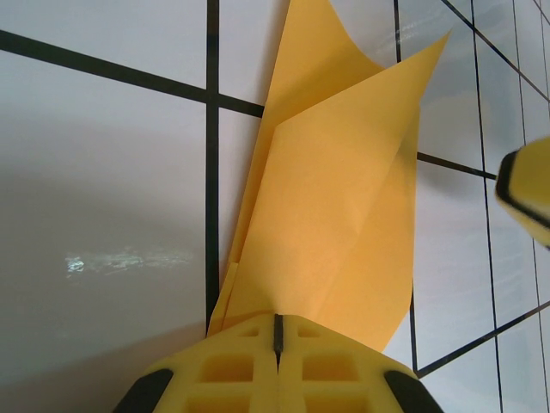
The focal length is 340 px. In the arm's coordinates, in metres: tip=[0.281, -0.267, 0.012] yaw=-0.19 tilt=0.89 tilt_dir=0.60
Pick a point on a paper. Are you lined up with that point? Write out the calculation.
Paper: at (321, 253)
Spot straight below the gripper: (264, 328)
Gap right in the image ≈ 0.021 m
Gap up in the image ≈ 0.022 m
Image right, in the arm's axes = (cos(yaw), sin(yaw)) = (cos(-0.19), sin(-0.19)) = (0.982, -0.189)
Image up, in the arm's axes = (-sin(yaw), cos(yaw)) = (0.189, 0.982)
Move = gap right × image right + gap up × image up = 0.021 × (0.982, -0.189) + 0.022 × (0.189, 0.982) = (0.025, 0.018) m
New position = tip + move = (0.281, -0.267) + (0.025, 0.018) = (0.306, -0.249) m
Length of the move = √(0.025² + 0.018²) = 0.031 m
Lined up (within 0.02 m)? 0.031 ≥ 0.02, so no
